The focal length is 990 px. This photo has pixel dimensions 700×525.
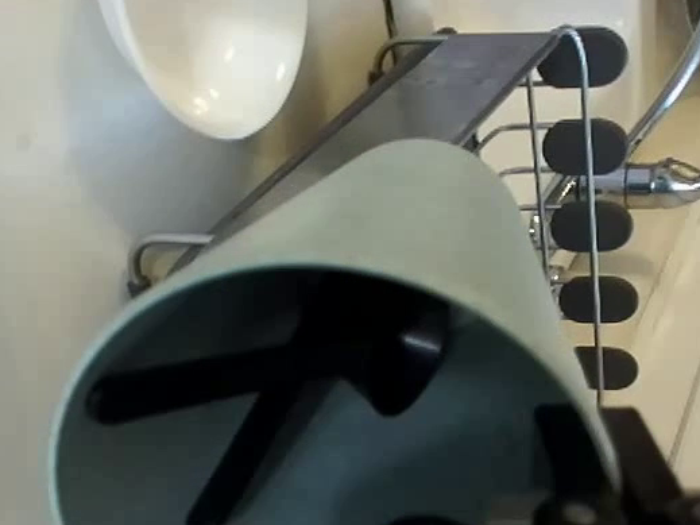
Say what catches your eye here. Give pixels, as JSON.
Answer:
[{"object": "cup", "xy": [439, 205]}, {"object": "dark measuring spoons", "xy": [271, 382]}]

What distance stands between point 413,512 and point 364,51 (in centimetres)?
43.2

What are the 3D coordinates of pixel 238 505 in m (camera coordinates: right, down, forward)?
(-0.022, 0.048, 0.195)

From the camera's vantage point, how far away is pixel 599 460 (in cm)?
14.0

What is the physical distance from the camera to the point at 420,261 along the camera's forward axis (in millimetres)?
145

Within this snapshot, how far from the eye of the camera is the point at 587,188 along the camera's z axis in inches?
25.22

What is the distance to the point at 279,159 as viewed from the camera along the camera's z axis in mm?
528

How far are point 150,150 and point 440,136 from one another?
0.127 metres

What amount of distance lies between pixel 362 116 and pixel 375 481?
299 mm

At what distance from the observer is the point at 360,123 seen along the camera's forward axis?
1.579 feet

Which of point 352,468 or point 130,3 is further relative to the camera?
point 130,3

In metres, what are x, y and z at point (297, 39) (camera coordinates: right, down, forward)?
(-0.024, -0.104, 0.480)

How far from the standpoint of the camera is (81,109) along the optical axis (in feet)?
1.323

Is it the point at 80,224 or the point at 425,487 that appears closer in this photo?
the point at 425,487

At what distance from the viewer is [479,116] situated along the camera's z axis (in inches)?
18.17

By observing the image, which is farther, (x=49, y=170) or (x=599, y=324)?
(x=599, y=324)

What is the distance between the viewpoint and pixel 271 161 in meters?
0.521

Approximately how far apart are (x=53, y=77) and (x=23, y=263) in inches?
2.81
